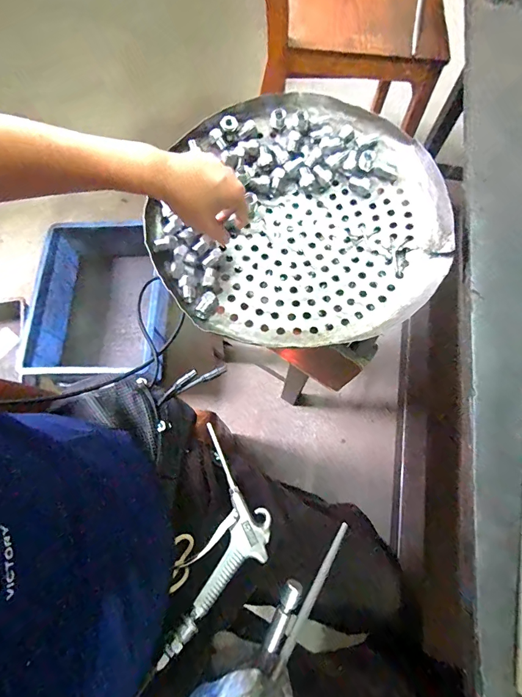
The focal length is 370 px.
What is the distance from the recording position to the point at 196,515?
44.0 centimetres

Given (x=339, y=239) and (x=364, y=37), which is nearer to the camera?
(x=339, y=239)

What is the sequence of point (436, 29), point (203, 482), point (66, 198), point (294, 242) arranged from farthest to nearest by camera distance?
1. point (66, 198)
2. point (436, 29)
3. point (294, 242)
4. point (203, 482)

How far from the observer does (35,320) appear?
91.9cm

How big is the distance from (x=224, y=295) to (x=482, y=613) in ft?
1.334

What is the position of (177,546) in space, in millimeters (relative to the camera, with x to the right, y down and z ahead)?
(-94, 222, 420)

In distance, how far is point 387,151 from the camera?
533mm

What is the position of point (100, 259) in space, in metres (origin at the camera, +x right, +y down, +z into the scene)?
(-0.464, -0.258, 1.072)

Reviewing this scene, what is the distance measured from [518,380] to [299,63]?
2.625 feet

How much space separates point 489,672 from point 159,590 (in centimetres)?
30.9

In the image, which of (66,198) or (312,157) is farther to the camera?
(66,198)

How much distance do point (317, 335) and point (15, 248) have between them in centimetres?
112.4

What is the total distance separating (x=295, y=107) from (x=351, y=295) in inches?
11.89

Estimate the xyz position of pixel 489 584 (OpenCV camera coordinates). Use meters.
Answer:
(0.205, 0.211, 0.341)

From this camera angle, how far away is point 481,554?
1.164ft

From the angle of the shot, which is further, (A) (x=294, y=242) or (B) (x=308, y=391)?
(B) (x=308, y=391)

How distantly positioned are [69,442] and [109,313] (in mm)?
769

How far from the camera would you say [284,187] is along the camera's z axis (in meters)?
0.533

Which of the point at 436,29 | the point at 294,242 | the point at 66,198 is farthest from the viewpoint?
the point at 66,198

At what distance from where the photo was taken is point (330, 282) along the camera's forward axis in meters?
0.489

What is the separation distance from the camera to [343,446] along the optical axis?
94.2 cm

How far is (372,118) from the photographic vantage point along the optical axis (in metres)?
0.549

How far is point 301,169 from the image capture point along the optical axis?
52.8cm
